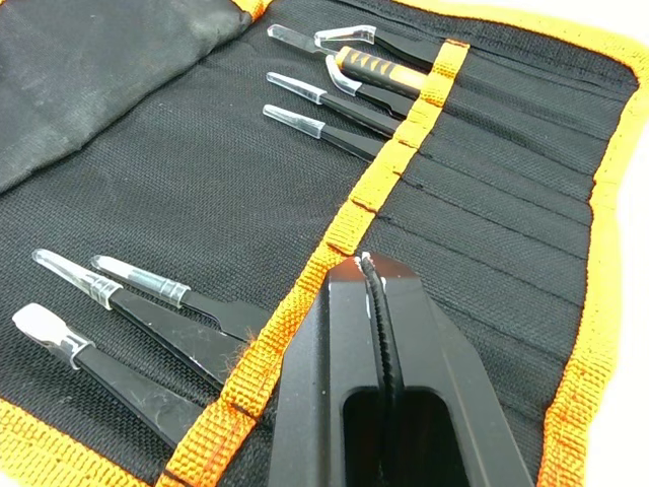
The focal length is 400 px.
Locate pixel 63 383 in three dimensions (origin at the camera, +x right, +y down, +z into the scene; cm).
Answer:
(-5.9, 3.2, 8.8)

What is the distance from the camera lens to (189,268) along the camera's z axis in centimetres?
10.6

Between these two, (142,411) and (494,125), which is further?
(494,125)

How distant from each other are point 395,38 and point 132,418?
6.31 inches

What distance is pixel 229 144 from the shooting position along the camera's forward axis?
13.3cm

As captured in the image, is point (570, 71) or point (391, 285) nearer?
point (391, 285)

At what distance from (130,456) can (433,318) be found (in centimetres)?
6.6

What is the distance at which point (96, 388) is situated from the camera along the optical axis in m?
0.087

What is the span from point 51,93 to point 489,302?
16.5cm

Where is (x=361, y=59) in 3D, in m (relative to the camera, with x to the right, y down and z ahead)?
(0.015, -0.071, 0.155)

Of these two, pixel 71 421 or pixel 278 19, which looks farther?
pixel 278 19

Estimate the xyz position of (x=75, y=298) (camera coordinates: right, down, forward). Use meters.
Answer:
(-0.064, 0.015, 0.101)

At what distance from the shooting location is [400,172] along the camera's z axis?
0.127 meters

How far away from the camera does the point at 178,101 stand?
0.150 metres

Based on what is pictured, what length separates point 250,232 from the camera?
113mm

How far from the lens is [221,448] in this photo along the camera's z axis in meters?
0.078

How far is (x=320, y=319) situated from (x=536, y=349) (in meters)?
0.058

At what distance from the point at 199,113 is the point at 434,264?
9.7 centimetres

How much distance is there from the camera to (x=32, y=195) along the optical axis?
0.118 metres

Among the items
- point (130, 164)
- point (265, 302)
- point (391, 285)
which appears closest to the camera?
point (391, 285)

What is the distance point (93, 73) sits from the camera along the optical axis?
151mm

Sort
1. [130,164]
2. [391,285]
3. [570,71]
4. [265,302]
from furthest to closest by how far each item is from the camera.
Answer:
[570,71] > [130,164] > [265,302] > [391,285]

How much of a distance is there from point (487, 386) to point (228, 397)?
52 millimetres
